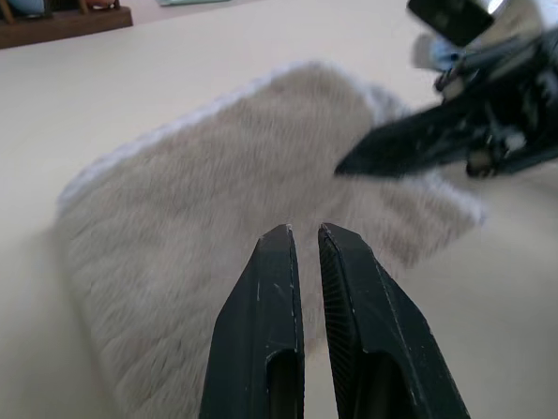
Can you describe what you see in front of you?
A greyish-beige cloth with a pale edge lies on a white surface. My dark gripper fingers are at the bottom of the view, and another dark gripper reaches in from the right, above the cloth. A few partly visible objects, including something brown, are at the far edge of the surface.
Check if the point at (206, 194) is closer to camera than the point at (400, 314).
no
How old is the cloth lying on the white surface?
I can't tell the cloth's age from this photo.
